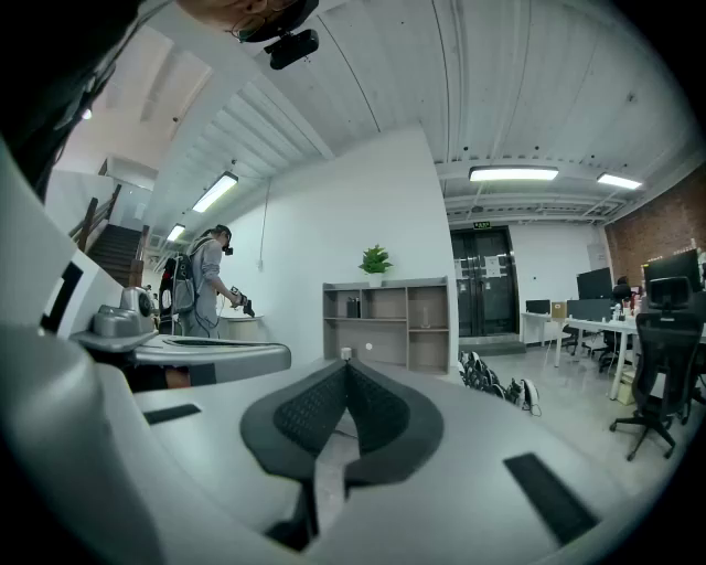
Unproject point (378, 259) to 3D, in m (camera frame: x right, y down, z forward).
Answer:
(0.166, -0.124, 1.052)

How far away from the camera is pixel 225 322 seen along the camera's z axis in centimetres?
114.7

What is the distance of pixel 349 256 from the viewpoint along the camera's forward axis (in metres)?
1.315

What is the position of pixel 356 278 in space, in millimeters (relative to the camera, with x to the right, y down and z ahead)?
(29, -4, 1269)

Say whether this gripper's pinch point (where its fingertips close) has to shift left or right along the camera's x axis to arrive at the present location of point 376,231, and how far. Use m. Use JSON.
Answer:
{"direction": "right", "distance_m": 0.189}

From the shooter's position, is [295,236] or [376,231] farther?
[295,236]

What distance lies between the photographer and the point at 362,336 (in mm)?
1203

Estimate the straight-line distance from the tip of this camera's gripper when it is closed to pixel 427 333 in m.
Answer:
1.089

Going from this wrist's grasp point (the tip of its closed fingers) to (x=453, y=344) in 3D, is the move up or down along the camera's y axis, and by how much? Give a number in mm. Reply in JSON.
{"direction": "down", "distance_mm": 378}

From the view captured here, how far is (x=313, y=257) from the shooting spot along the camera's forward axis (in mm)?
1458

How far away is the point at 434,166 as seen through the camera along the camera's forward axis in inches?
43.48

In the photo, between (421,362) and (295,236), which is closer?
(421,362)

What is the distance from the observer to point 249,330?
1292mm

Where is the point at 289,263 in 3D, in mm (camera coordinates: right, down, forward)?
(-627, -158, 1578)

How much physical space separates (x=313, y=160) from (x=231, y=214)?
173.2cm

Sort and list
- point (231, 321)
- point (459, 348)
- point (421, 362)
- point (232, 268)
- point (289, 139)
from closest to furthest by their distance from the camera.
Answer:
point (421, 362)
point (231, 321)
point (289, 139)
point (232, 268)
point (459, 348)

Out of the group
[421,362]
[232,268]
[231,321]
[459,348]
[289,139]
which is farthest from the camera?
[459,348]

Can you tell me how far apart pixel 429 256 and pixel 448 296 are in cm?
31.5

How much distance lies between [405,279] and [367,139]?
1.447 m

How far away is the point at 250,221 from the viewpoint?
198.5cm

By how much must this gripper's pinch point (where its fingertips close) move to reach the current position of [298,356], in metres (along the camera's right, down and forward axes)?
(-0.501, 0.672, 1.316)

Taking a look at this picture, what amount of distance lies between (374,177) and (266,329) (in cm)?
184.0

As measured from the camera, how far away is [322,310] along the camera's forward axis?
1.204 metres

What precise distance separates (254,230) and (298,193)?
790 mm

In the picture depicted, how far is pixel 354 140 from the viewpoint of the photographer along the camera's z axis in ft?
4.733

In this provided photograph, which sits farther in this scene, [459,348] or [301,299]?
[459,348]

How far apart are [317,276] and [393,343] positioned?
826mm
